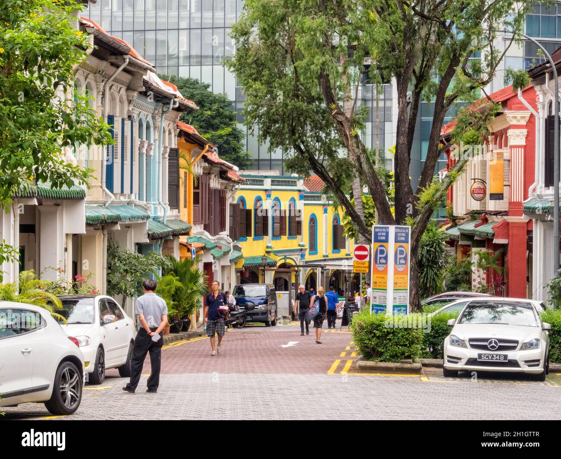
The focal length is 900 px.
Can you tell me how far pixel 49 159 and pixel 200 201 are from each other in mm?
28603

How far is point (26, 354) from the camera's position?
10.3 m

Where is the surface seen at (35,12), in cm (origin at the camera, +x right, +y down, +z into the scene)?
(-338, -300, 1244)

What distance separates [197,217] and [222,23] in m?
40.6

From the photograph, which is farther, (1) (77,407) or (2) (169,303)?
(2) (169,303)

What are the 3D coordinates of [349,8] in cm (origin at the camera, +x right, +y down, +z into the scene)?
(155, -499, 2030)

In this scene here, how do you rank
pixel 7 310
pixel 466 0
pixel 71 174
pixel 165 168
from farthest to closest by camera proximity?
pixel 165 168 > pixel 466 0 > pixel 71 174 > pixel 7 310

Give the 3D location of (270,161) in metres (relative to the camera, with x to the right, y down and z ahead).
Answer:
(-0.88, -5.87, 78.06)

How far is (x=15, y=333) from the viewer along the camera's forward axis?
34.1 feet

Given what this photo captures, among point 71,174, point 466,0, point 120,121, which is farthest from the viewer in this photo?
point 120,121

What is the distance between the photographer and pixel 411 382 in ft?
51.7

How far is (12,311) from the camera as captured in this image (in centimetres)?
1056

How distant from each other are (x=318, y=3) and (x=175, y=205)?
13.6 meters

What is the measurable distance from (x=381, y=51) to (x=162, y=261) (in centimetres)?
1004

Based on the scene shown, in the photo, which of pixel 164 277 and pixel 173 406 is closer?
pixel 173 406

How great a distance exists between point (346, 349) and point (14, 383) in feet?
46.4

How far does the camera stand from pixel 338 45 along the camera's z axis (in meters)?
20.2

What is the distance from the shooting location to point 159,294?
27141 millimetres

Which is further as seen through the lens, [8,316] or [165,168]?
[165,168]

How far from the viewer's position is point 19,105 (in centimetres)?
1155

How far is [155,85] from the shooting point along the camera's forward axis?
28578 millimetres

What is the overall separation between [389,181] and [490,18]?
774 inches

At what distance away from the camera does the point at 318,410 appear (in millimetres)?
11570
